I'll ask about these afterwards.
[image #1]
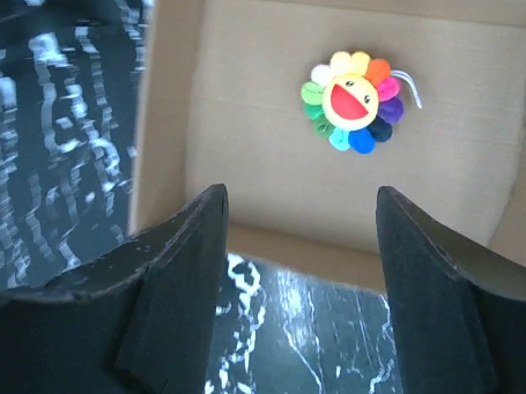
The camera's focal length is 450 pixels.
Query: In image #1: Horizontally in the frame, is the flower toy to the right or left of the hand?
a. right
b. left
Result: a
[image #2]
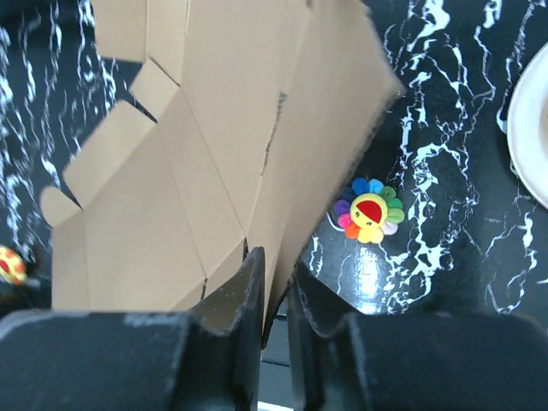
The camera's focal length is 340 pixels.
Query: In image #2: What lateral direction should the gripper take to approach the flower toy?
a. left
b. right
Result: b
